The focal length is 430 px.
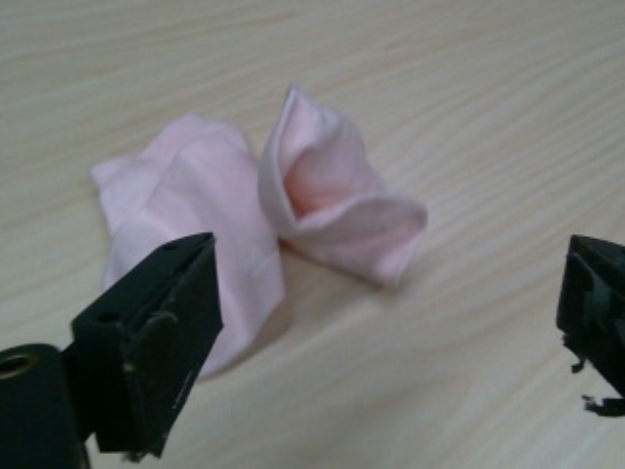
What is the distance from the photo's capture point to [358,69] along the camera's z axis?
0.268 meters

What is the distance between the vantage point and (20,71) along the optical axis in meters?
0.261

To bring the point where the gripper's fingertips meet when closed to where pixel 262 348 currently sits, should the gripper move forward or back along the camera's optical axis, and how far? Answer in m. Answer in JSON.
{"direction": "forward", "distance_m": 0.074}

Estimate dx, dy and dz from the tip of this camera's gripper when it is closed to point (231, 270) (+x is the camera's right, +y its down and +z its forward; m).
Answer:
(-0.055, 0.008, 0.075)

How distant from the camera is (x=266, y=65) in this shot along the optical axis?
0.879 feet

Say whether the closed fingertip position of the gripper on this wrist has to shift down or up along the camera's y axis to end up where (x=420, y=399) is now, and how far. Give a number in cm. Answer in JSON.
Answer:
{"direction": "down", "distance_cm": 6.3}

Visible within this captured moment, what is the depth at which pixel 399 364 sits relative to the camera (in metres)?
0.183

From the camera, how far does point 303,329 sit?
0.190m

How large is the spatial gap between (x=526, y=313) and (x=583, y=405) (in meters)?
0.045

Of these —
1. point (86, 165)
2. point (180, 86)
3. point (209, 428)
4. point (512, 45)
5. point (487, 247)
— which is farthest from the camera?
point (512, 45)

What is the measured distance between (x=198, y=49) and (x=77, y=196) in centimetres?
11.9

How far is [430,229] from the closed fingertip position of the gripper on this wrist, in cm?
11.0

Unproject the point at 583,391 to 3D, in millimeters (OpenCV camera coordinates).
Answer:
(120, 70, 176)

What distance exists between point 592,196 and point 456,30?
0.149 m

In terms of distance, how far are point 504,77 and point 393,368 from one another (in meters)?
0.205

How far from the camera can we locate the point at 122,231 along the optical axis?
19.7 cm

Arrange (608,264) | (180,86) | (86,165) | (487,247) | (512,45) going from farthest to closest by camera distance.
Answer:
(512,45)
(180,86)
(86,165)
(487,247)
(608,264)

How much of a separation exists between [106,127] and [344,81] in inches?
5.47

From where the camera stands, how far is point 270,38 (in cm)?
28.0

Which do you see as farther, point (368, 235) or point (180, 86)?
point (180, 86)

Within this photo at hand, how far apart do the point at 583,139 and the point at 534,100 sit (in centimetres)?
3.9

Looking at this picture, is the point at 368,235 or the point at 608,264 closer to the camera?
the point at 608,264

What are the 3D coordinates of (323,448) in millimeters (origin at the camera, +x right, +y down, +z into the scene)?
(5, 85, 168)

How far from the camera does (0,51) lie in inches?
10.54

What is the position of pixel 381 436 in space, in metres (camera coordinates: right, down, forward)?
(0.028, 0.082, 0.170)

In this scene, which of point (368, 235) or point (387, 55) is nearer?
point (368, 235)

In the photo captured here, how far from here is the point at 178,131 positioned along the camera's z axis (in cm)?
23.6
